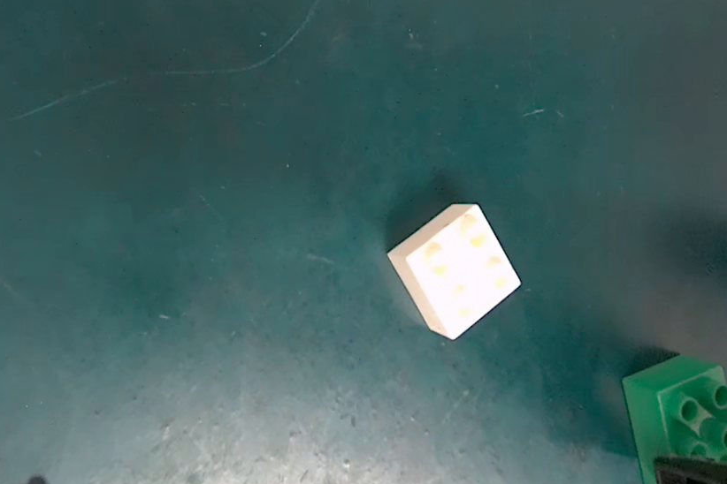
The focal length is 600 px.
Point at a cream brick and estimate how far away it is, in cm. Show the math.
Pixel: (454, 270)
Opposite edges: (428, 223), (482, 317)
Apparent size = √((482 - 428)² + (317 - 223)²) = 108 px
Actual size ≈ 3.4 cm
Distance from the camera = focal length · actual size / apparent size = 600 · 3.4 / 108 = 18.9 cm
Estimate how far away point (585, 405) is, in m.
0.23
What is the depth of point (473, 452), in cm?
22.0
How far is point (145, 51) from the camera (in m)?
0.20
